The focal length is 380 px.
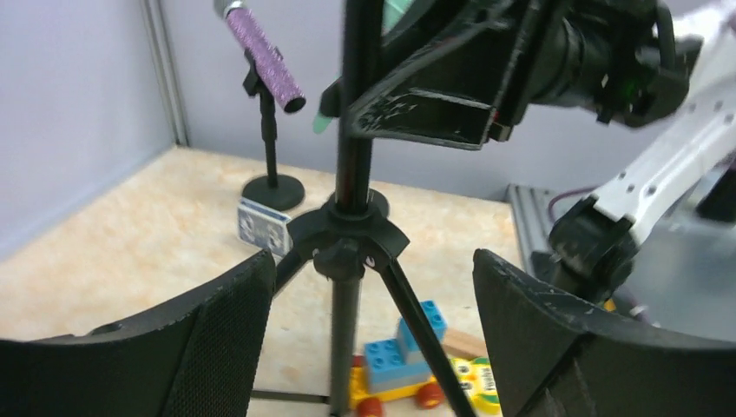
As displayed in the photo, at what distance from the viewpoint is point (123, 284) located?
480 millimetres

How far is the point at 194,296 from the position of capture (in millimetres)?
94

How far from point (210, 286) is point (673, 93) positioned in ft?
1.050

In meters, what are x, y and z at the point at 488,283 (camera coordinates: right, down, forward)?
(0.038, 0.025, 0.126)

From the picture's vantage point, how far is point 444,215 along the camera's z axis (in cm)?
67.2

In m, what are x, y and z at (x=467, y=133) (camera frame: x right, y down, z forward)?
(0.050, -0.041, 0.203)

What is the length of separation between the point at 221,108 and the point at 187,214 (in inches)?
11.49

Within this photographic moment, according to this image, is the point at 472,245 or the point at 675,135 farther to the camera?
the point at 472,245

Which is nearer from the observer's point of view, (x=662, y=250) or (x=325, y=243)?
(x=325, y=243)

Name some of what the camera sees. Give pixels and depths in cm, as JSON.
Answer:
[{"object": "tripod hub", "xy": [347, 239], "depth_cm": 20.4}]

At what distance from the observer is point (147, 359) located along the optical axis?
0.205 feet

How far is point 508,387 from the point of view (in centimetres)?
10.7

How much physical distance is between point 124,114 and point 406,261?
0.588 metres

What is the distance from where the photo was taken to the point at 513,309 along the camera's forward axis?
103mm

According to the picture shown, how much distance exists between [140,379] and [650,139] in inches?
32.77

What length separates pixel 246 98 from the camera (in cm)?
77.5

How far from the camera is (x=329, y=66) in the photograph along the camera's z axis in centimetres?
70.6

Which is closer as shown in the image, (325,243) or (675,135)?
(325,243)
